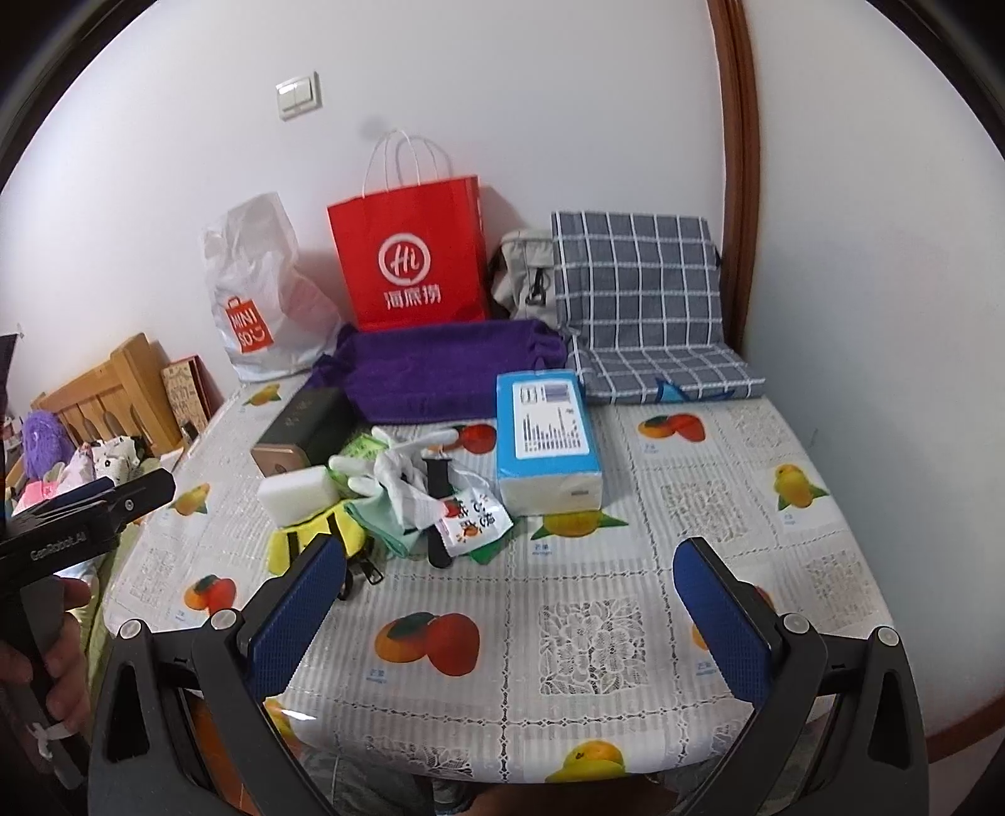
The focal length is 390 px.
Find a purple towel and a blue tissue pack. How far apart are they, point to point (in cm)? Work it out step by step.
Purple towel: at (434, 368), depth ≈ 57.8 cm
Blue tissue pack: at (545, 434), depth ≈ 35.4 cm
Gap across the image ≈ 17.6 cm
Depth gap = 57.8 − 35.4 = 22.4 cm
Straight-line distance = √(gap across the image² + depth gap²) = √(17.6² + 22.4²) = 28.5 cm
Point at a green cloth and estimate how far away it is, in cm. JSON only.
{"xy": [384, 525], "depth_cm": 32.0}
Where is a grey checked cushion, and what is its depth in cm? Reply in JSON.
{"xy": [641, 302], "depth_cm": 53.7}
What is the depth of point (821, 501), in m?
0.313
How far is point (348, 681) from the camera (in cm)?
23.2
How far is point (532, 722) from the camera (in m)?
0.207
